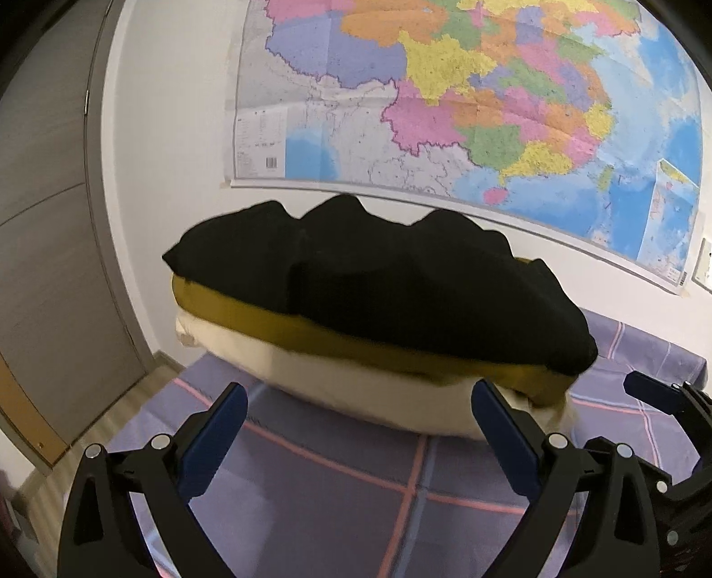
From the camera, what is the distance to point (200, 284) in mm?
259

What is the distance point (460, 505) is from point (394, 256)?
0.212 m

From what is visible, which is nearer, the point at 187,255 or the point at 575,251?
the point at 187,255

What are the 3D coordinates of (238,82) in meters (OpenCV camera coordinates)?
(-0.237, -0.423, 0.406)

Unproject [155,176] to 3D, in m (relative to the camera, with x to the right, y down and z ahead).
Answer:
(-0.597, -0.345, 0.619)

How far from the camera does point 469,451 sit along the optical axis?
20.6 centimetres

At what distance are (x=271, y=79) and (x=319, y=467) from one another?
1.912ft

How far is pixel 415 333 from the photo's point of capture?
181 mm

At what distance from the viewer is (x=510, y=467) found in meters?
0.072

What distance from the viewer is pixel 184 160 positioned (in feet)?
1.798

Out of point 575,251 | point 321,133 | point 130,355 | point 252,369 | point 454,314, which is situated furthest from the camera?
point 130,355

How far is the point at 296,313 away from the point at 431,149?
1.019 ft

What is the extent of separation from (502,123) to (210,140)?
0.574 metres

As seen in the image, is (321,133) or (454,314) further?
(321,133)

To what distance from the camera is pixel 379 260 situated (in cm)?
20.5

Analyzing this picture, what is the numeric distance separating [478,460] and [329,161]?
459 mm

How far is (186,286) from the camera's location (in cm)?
29.3

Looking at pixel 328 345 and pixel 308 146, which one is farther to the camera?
pixel 308 146

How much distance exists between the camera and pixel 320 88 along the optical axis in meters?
0.369

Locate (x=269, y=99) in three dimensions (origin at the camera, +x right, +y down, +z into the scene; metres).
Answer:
(-0.159, -0.353, 0.406)

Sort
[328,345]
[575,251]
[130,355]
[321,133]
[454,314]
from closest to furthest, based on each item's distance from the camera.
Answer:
[454,314], [328,345], [575,251], [321,133], [130,355]

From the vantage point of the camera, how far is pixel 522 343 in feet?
0.556

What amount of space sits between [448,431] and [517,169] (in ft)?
1.142
